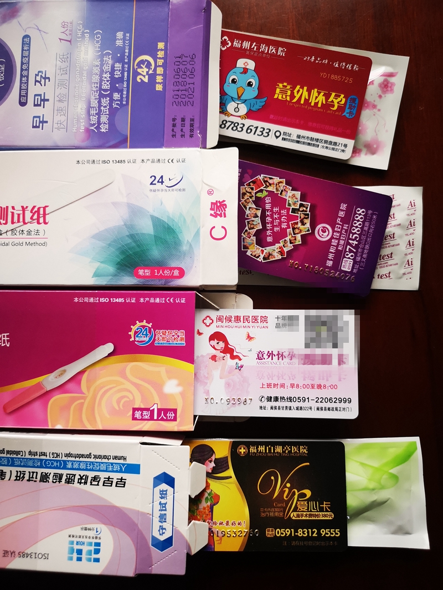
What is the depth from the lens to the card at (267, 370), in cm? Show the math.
Edges: (194, 362), (357, 363)
Real size across the line of sight ≈ 8.3 cm
Size in pixels = sqrt((357 - 194)^2 + (363 - 362)^2) = 163 px
Focal length ≈ 460 px
Depth = focal length * real size / size in pixels = 460 * 8.3 / 163 = 23.4 cm
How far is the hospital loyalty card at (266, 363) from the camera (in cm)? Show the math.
Edges: (194, 362), (357, 364)
Real size across the line of sight ≈ 8.2 cm
Size in pixels = sqrt((357 - 194)^2 + (364 - 362)^2) = 163 px
Depth = focal length * real size / size in pixels = 460 * 8.2 / 163 = 23.1 cm
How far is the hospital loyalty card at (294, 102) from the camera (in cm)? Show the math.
Edges: (219, 79), (361, 109)
Real size across the line of sight ≈ 7.5 cm
Size in pixels = sqrt((361 - 219)^2 + (109 - 79)^2) = 145 px
Depth = focal length * real size / size in pixels = 460 * 7.5 / 145 = 23.8 cm
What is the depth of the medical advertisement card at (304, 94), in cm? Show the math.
Edges: (220, 80), (361, 109)
Real size across the line of sight ≈ 7.5 cm
Size in pixels = sqrt((361 - 220)^2 + (109 - 80)^2) = 144 px
Depth = focal length * real size / size in pixels = 460 * 7.5 / 144 = 24.0 cm
